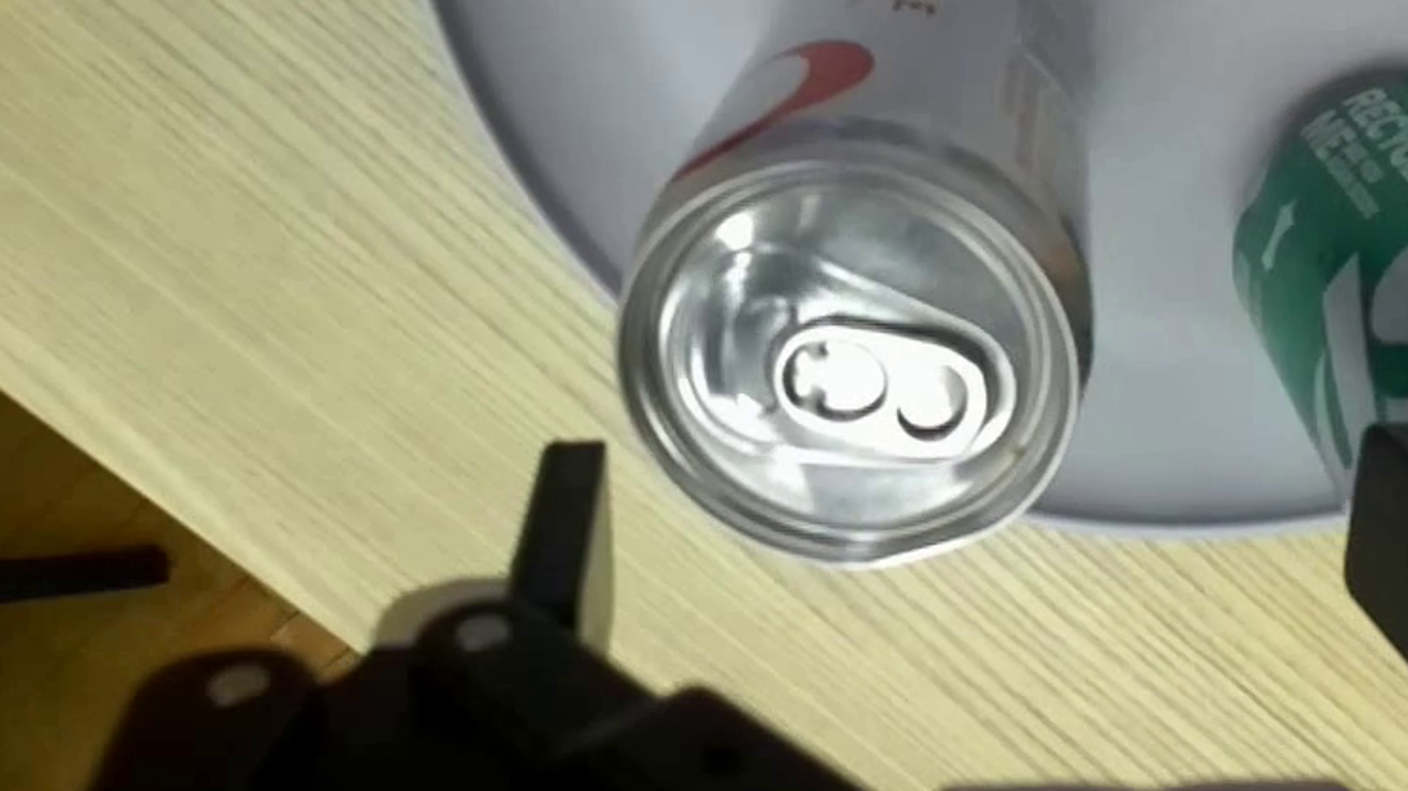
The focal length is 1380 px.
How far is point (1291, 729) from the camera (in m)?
0.303
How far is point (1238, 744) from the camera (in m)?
0.307
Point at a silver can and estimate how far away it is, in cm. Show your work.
Location: (856, 288)
Endpoints: (632, 263), (1080, 236)
Size in pixels = √((1080 − 632)² + (263 − 236)²) = 449 px
True size ≈ 5.1 cm
Distance from the camera = focal length × true size ÷ size in pixels = 1380 × 5.1 ÷ 449 = 15.7 cm
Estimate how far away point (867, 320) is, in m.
0.155
